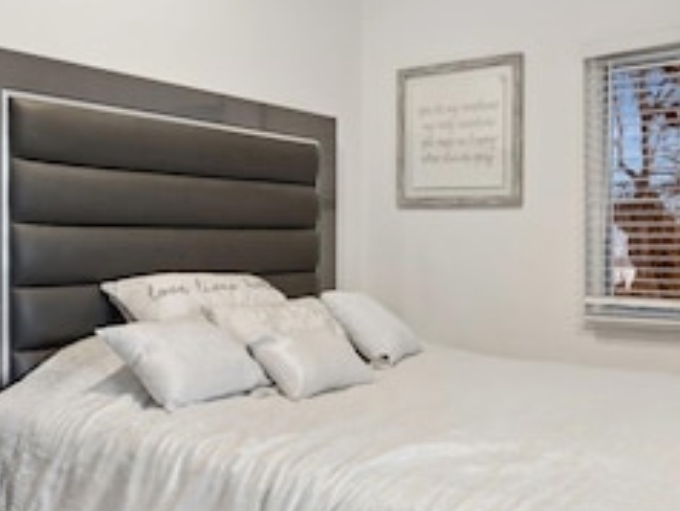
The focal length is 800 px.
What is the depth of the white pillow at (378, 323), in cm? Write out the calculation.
Edge pixels: (336, 290), (393, 364)
Real size ≈ 34.0 cm
Size in the image = √((393 − 336)² + (364 − 290)²) = 93 px
Distance from the camera = focal length × real size / size in the image = 800 × 34.0 / 93 = 292.5 cm
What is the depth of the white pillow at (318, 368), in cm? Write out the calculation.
Edge pixels: (249, 345), (372, 379)
Real size ≈ 37.6 cm
Size in the image = √((372 − 249)² + (379 − 345)²) = 128 px
Distance from the camera = focal length × real size / size in the image = 800 × 37.6 / 128 = 235.0 cm
